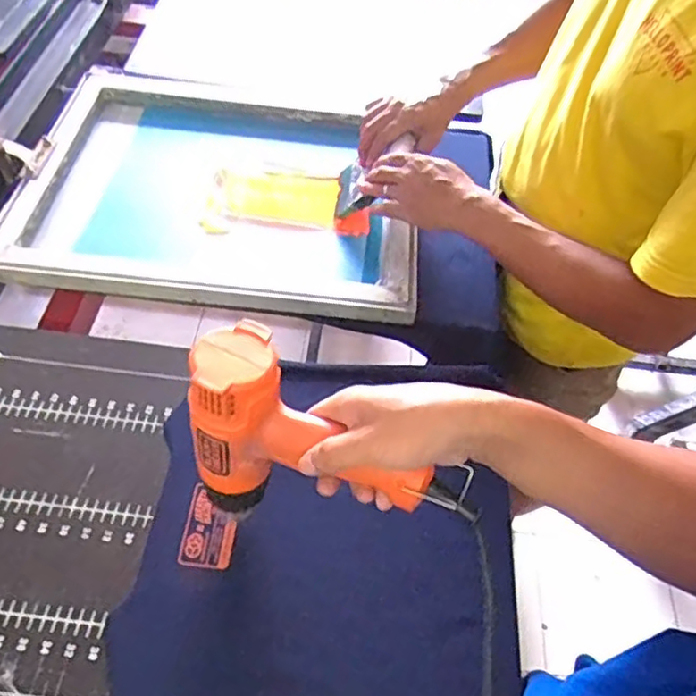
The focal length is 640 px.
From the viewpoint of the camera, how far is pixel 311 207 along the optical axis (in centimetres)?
89.9

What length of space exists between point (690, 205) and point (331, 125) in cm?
61.1

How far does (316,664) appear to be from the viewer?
0.546m

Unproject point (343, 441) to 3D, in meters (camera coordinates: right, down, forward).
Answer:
(-0.003, 0.062, 0.421)

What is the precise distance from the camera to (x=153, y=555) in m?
0.584

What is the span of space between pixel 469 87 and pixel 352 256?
0.301 meters

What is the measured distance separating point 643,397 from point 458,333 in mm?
1372

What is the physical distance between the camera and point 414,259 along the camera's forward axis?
2.654ft

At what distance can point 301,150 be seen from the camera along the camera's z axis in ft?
3.166

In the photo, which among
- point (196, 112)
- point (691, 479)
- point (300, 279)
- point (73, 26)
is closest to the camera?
point (691, 479)

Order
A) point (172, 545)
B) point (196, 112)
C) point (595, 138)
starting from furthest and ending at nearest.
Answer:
1. point (196, 112)
2. point (595, 138)
3. point (172, 545)

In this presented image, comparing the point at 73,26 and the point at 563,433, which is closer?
the point at 563,433

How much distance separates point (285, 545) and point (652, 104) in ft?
1.714

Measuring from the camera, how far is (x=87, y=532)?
0.591m

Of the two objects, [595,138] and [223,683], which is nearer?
[223,683]

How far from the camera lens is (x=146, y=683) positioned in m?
0.521

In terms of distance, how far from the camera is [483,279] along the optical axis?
82.5cm

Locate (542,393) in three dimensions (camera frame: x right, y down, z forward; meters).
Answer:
(0.271, 0.064, 0.894)

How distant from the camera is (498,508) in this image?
57.9 centimetres

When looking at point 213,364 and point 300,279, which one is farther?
point 300,279

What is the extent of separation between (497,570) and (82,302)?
59.2 cm

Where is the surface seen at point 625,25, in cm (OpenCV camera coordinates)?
(26.9, -31.2, 62.9)

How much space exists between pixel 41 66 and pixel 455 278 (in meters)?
0.799
